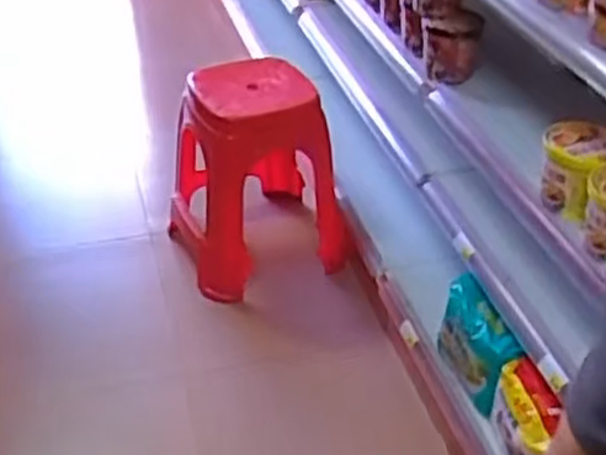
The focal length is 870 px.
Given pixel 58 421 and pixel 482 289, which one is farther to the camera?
pixel 58 421

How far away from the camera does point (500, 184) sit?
1740 mm

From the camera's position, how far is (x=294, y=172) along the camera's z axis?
2066 millimetres

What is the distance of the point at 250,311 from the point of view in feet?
6.423

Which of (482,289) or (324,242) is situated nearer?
(482,289)

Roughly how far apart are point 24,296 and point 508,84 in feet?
3.533

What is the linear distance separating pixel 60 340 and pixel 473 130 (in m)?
0.932

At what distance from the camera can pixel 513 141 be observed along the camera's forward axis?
5.493ft

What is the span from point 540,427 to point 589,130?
1.463 ft

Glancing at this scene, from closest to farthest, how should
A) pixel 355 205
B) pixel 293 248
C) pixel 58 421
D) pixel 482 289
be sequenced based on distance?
1. pixel 482 289
2. pixel 58 421
3. pixel 355 205
4. pixel 293 248

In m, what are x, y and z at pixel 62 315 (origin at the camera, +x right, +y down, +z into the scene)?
(-0.510, 0.185, 1.830)

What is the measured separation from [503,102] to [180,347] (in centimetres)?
83.6

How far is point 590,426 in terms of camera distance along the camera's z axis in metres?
0.376

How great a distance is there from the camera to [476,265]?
1.522 metres

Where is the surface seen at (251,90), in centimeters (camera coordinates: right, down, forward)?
(-10.9, -29.1, 183.5)

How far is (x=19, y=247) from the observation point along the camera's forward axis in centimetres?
194.9

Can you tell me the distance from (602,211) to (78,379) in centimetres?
107.6

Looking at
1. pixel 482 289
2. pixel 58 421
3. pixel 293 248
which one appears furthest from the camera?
pixel 293 248

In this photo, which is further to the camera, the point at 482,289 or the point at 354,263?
the point at 354,263

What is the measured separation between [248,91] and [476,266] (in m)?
0.628

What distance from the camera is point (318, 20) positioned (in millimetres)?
2084

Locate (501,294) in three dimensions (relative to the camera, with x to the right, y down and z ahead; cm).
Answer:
(33.4, 11.1, 148.6)

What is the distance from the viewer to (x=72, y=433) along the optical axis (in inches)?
66.22
